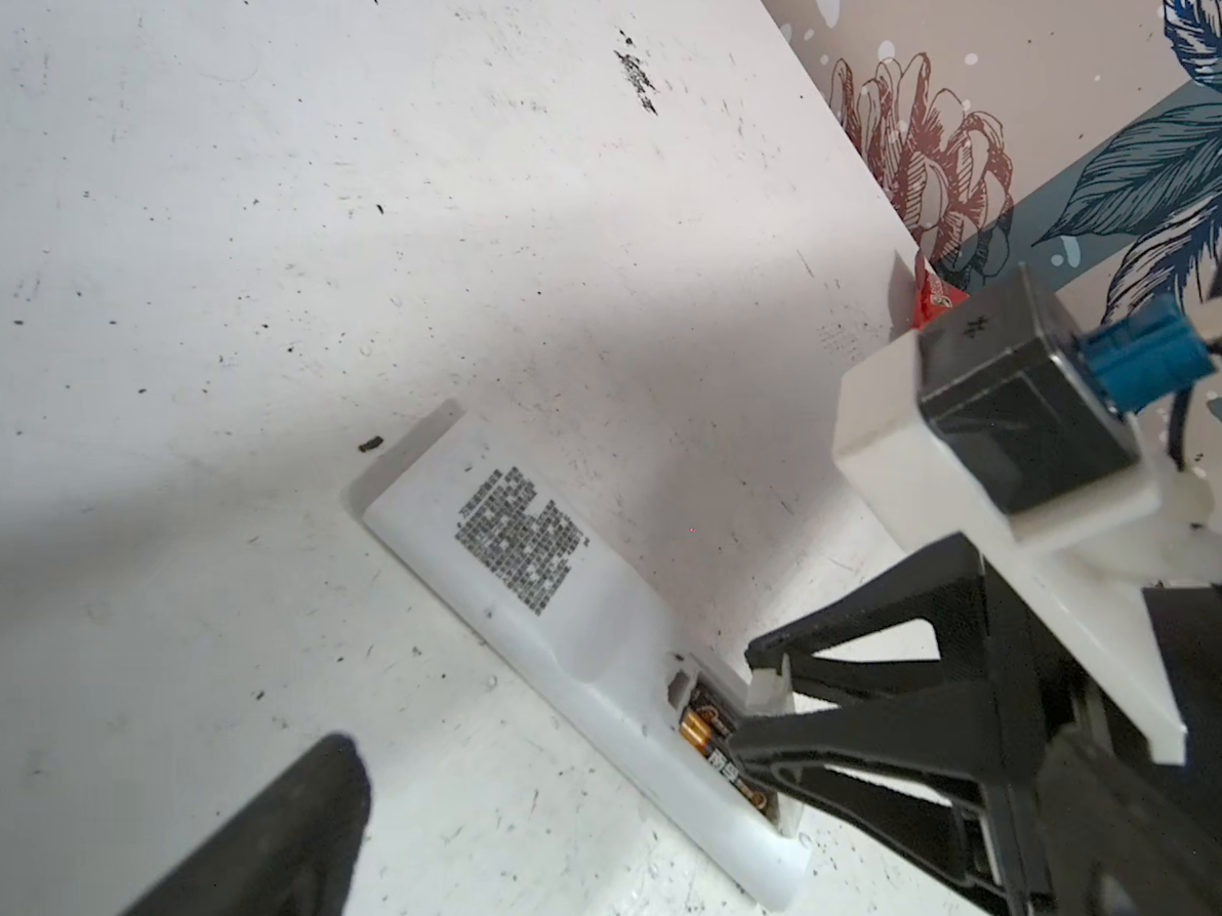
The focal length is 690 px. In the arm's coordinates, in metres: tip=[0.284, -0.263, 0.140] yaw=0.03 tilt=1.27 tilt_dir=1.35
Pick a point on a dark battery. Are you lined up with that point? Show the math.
Dark battery: at (704, 732)
Where the gripper would land if it went straight down: (364, 879)
Error right in the picture ~ 0.092 m
Error up in the picture ~ 0.041 m
Picture right, in the arm's axes = (cos(yaw), sin(yaw)) = (cos(0.03), sin(0.03)) = (1.000, 0.030)
Picture up, in the arm's axes = (-sin(yaw), cos(yaw)) = (-0.030, 1.000)
Move = error right * picture right + error up * picture up = 0.092 * (1.000, 0.030) + 0.041 * (-0.030, 1.000) = (0.091, 0.044) m
New position = tip + move = (0.284, -0.263) + (0.091, 0.044) = (0.375, -0.219) m
Length of the move = sqrt(0.091**2 + 0.044**2) = 0.101 m
Lined up (within 0.02 m)? 0.101 >= 0.02, so no
